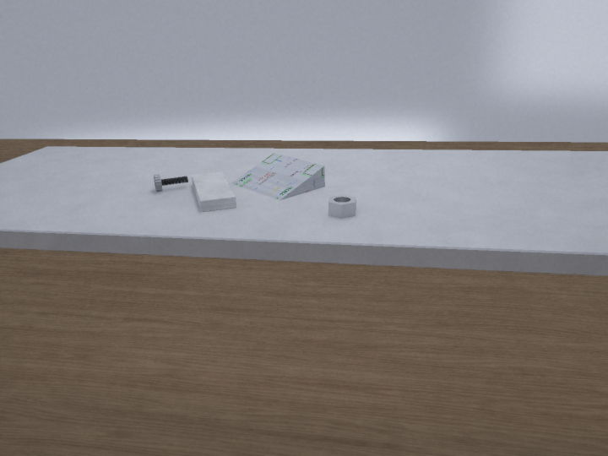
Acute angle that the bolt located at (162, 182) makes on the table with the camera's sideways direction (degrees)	22 degrees
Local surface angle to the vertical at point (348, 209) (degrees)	0 degrees
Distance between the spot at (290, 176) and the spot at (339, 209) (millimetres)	165 mm
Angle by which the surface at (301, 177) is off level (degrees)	20 degrees
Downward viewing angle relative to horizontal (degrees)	22 degrees
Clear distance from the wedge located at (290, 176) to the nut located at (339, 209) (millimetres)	88 mm
